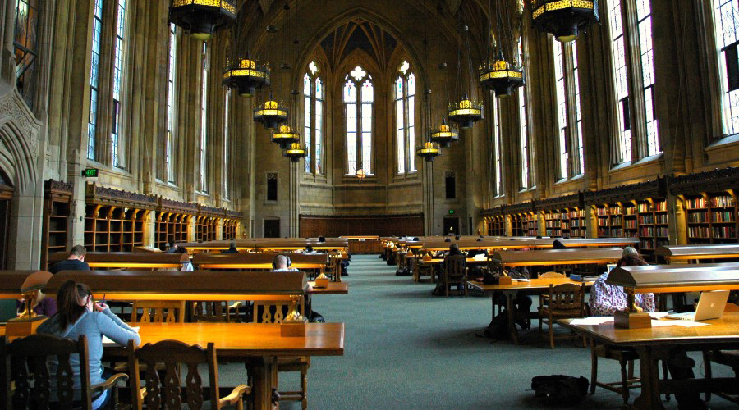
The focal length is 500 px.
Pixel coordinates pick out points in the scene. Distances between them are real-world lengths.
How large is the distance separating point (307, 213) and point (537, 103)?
15.0 meters

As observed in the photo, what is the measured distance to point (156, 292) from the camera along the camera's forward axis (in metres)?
3.96

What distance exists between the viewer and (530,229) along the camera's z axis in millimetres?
20531

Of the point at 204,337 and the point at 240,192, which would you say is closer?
the point at 204,337

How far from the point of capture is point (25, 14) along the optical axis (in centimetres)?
917

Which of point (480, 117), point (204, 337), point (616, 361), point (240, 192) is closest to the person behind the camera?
point (204, 337)

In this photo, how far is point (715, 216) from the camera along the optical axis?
9633 mm

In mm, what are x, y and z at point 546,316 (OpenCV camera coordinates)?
(2110, 1327, 5918)

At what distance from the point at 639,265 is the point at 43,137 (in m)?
9.90

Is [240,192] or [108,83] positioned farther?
[240,192]

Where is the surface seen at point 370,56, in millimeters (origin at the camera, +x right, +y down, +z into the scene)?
(80, -9740, 32438)

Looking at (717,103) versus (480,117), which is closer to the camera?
(717,103)

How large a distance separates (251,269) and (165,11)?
10.6 meters

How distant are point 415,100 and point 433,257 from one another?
1940 centimetres

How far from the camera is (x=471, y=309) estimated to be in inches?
336

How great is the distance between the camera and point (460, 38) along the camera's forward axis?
28.1m

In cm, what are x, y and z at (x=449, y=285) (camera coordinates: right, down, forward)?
(171, 173, 1061)

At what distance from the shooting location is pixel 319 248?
1365 centimetres

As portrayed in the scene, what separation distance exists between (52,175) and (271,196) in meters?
18.9

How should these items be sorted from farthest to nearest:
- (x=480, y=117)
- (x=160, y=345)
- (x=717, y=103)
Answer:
(x=480, y=117) > (x=717, y=103) > (x=160, y=345)

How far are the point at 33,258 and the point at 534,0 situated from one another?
32.6 ft

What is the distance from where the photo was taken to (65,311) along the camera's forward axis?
271cm

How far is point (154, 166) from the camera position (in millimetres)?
14789
